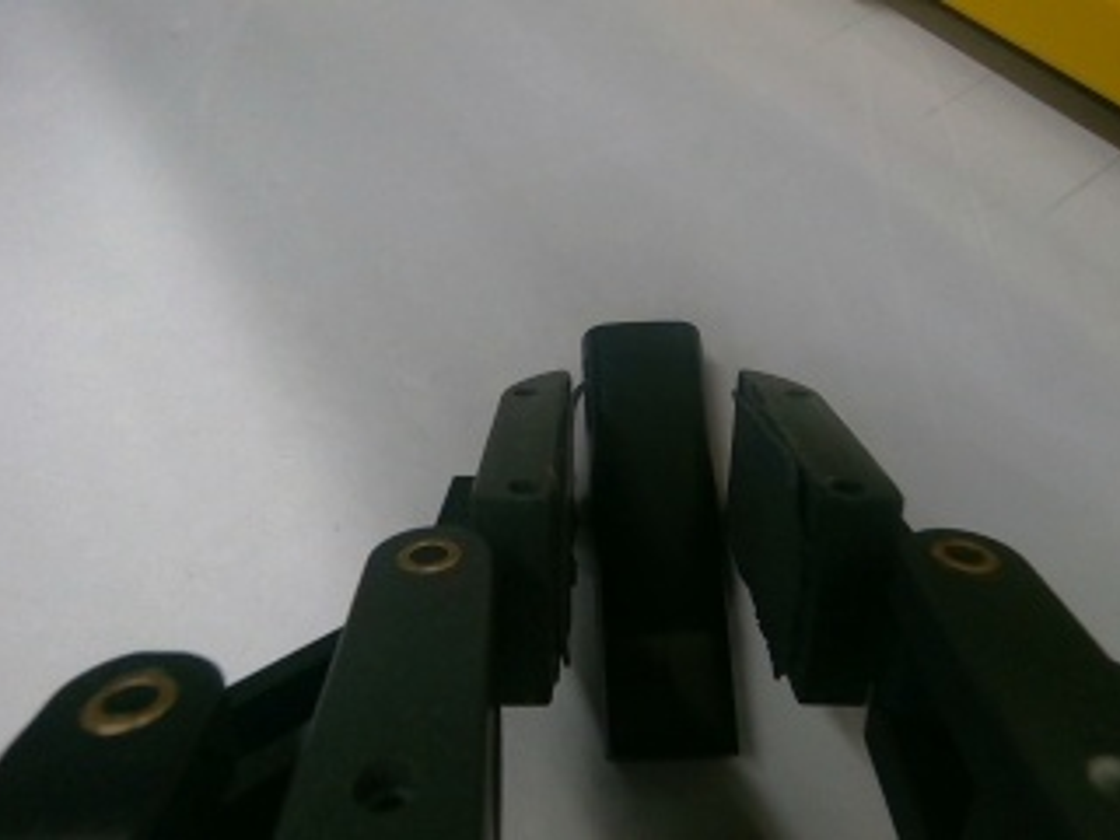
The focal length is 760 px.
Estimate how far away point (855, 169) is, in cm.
14.4
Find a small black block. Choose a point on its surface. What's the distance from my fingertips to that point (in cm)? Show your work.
Where the fingertips would meet: pixel (652, 478), depth ≈ 11.2 cm
Small black block: pixel (649, 526), depth ≈ 9.2 cm
Forward = object depth − fingertip depth = 9.2 − 11.2 = -2.0 cm
Right of the fingertips ≈ -0.2 cm
Down from the fingertips ≈ 0.4 cm
Straight-line distance = √(forward² + right² + down²) = √((-2.0)² + (-0.2)² + 0.4²) = 2.0 cm
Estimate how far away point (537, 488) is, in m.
0.075
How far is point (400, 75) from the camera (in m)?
0.161
